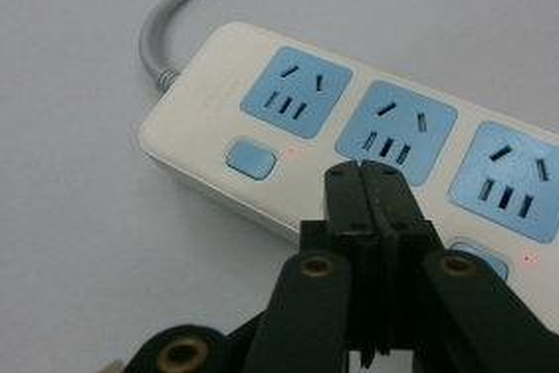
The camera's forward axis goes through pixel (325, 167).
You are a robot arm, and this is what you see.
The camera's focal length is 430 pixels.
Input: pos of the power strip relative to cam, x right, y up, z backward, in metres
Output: [-0.019, 0.022, -0.163]
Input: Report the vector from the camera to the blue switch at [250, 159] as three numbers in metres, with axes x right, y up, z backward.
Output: [-0.027, 0.003, -0.156]
